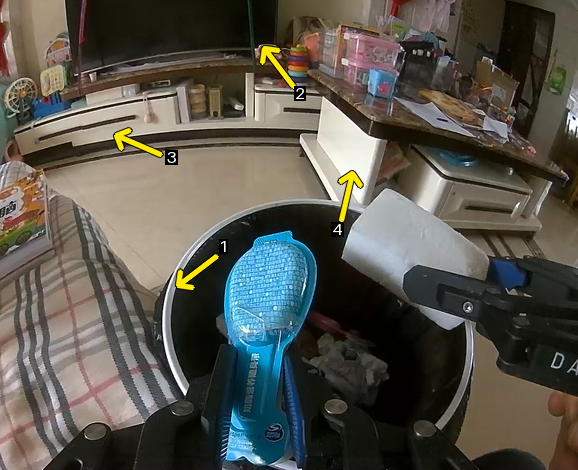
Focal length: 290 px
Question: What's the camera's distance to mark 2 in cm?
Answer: 130.8

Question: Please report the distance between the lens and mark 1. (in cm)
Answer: 16.6

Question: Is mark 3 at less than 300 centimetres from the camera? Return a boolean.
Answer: true

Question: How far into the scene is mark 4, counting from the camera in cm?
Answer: 98.6

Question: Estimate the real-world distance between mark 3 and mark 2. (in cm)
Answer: 91.9

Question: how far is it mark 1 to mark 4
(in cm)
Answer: 90.4

